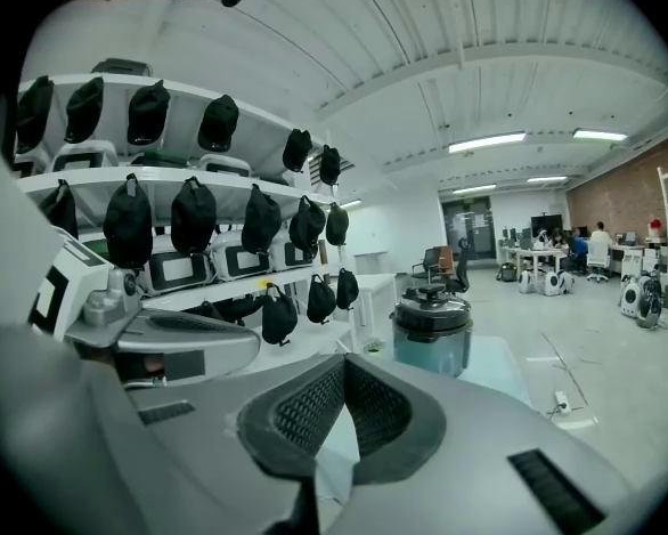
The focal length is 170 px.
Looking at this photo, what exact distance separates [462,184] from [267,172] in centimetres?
508.9

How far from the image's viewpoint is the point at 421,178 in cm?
397.5

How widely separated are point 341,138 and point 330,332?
107.14 inches

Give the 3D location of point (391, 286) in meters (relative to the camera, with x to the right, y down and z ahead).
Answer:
(0.739, 0.250, 2.123)

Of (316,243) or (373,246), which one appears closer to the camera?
(316,243)

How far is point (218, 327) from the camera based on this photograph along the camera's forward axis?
12.9 centimetres

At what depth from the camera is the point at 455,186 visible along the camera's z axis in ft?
12.98

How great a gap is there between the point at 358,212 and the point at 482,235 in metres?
3.91

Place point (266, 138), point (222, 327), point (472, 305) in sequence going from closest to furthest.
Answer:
point (222, 327) → point (266, 138) → point (472, 305)

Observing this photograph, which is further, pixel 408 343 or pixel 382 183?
pixel 382 183

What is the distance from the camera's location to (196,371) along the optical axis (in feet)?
0.28

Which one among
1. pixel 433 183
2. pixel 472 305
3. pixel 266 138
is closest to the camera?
pixel 266 138

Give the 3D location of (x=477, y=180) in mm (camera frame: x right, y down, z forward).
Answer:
(3898, -2424, 3549)

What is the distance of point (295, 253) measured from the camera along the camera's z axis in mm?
1077

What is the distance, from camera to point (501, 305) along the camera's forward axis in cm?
200.6

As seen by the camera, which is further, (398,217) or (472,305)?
(398,217)

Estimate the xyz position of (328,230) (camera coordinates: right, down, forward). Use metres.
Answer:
(-0.033, -0.224, 1.041)

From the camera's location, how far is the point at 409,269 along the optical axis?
435.9cm

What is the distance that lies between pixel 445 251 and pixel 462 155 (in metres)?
2.08

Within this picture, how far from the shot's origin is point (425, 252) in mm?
3776

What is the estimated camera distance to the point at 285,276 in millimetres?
774

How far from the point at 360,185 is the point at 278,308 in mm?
4530

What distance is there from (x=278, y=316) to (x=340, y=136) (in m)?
2.75
